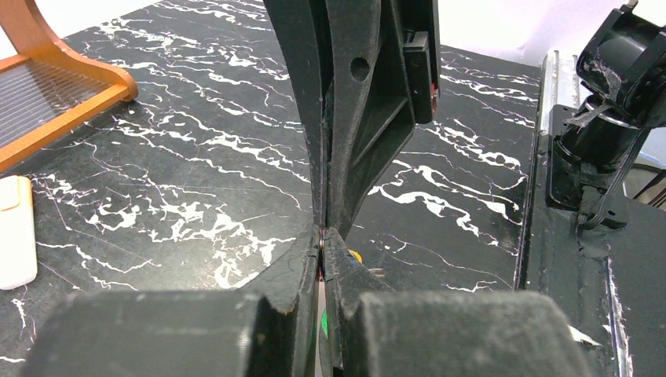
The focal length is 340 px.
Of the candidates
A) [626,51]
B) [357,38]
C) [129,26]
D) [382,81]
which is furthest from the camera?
[129,26]

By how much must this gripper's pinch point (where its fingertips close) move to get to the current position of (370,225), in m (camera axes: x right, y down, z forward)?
(0.041, 0.012, 0.157)

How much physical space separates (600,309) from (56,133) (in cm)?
51.7

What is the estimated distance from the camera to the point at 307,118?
0.151 metres

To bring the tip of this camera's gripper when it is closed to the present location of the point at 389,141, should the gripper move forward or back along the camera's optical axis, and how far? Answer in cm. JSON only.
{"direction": "forward", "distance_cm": 3.5}

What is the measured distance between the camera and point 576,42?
1.820 ft

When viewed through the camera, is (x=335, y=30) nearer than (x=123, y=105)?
Yes

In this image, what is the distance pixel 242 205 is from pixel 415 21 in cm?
21.7

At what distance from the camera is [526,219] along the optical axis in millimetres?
320

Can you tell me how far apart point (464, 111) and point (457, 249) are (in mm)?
226

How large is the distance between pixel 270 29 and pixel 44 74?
1.113 feet

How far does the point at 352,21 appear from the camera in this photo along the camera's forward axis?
0.125 meters

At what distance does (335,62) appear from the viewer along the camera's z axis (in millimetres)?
135

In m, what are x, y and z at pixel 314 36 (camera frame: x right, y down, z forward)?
(-0.005, -0.062, 0.134)

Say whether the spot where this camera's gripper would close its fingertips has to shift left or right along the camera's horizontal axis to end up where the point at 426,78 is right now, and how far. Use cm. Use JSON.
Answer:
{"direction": "right", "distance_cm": 5.0}

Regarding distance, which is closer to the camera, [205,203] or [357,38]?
[357,38]

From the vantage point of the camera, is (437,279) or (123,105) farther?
(123,105)

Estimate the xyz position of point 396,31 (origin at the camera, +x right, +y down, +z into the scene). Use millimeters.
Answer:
(29, -66, 140)

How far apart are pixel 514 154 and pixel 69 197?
1.515ft

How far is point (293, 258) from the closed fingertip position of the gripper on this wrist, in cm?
4.8

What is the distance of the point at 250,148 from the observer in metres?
0.370

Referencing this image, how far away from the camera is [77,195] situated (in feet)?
1.021

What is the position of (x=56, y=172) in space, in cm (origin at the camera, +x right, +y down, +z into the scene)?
(-26.7, -1.9, 33.1)

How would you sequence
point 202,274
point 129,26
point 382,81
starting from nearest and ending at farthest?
point 382,81, point 202,274, point 129,26

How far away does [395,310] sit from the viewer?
32 mm

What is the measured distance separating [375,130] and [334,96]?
30 mm

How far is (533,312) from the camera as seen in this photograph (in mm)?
32
